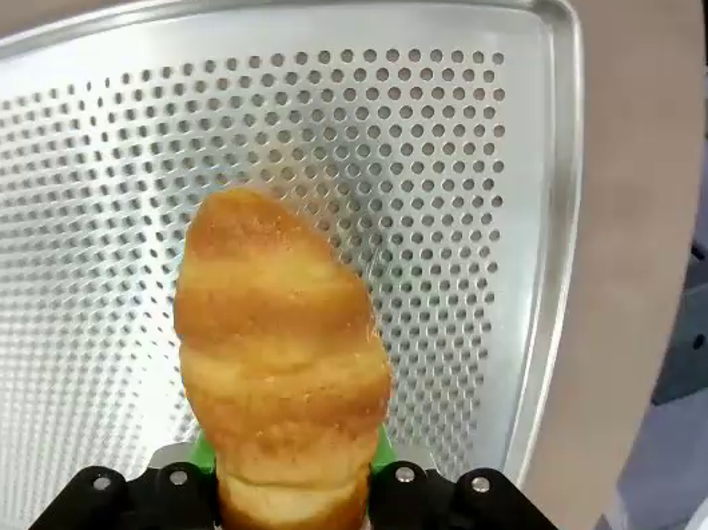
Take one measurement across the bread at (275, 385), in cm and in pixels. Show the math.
True span: about 4.7 cm
Opposite edges: (191, 409), (385, 354)
Span in the image = sqrt((385 - 191)^2 + (409 - 354)^2) = 202 px
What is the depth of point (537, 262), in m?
0.186
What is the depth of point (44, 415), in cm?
23.2
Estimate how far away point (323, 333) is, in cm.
10.2
